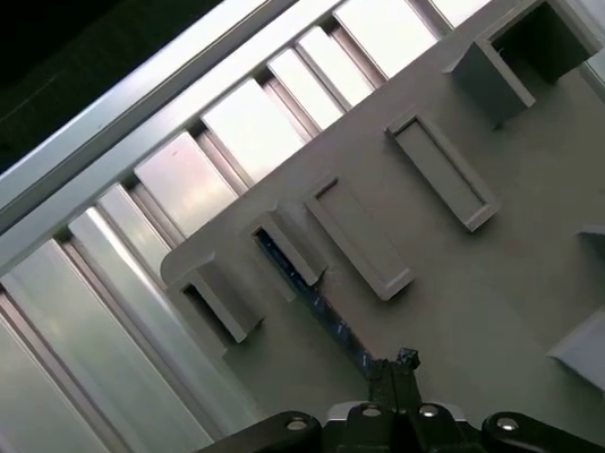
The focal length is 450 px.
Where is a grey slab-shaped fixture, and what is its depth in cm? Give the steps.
Location: (420, 139)
Edge pixels: (402, 118), (487, 219)
Size in pixels = √((487 − 402)² + (219 − 118)²) = 132 px
Physical size ≈ 5.7 cm
Distance = focal length × physical size / size in pixels = 450 × 5.7 / 132 = 19.4 cm
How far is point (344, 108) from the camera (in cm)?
21.3
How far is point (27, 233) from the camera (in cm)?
20.7
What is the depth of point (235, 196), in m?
0.208
